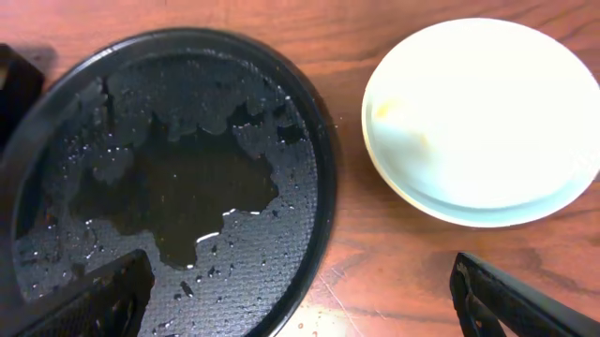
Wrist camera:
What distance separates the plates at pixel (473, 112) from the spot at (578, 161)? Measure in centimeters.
Just about 8.6 cm.
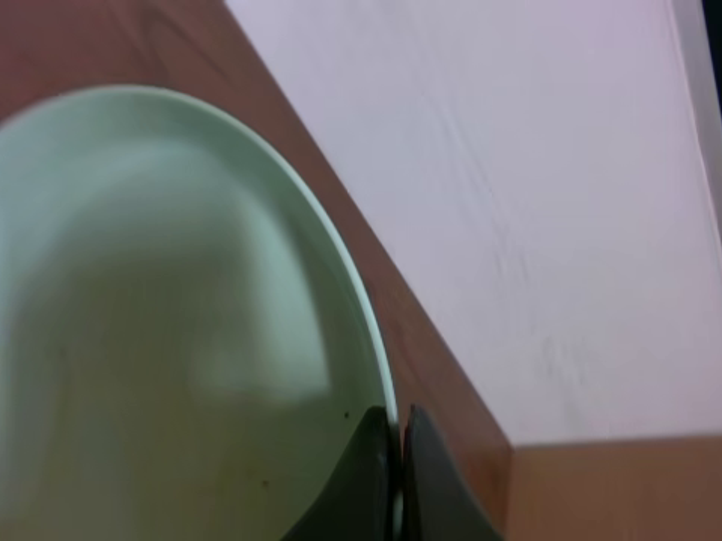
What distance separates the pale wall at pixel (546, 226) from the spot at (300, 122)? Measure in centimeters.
Just about 29.6 cm.
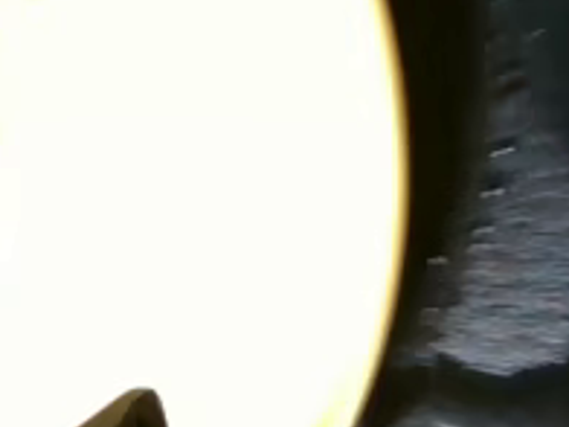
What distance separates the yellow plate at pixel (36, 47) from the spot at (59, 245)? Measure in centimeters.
Just about 4.0 cm.
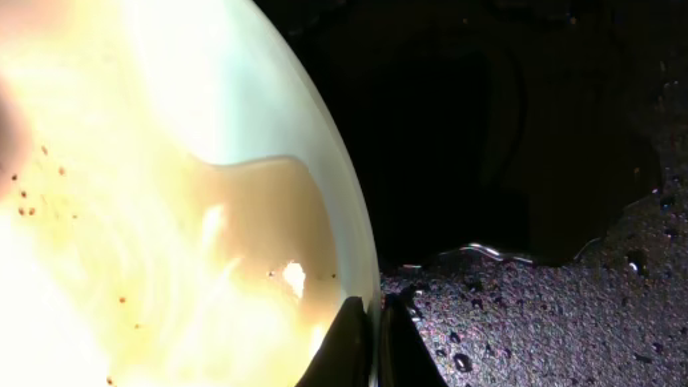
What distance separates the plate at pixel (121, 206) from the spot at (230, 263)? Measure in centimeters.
Just about 3.2 cm.
